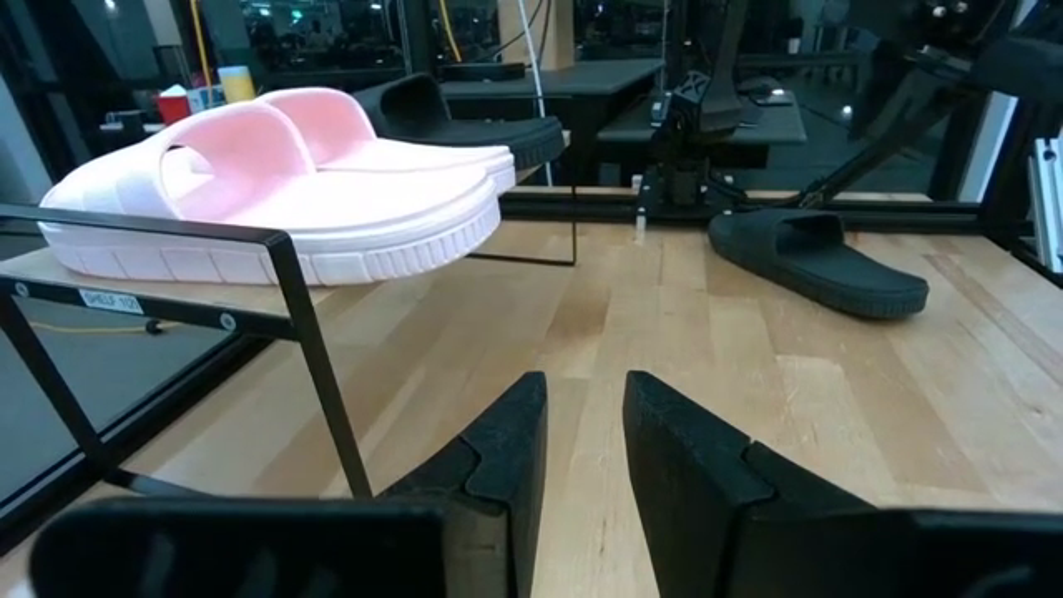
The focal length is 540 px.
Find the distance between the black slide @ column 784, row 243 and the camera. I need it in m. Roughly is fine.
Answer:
The depth is 0.55 metres.
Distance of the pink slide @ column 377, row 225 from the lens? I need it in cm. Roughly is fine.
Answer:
I'd say 22 centimetres.
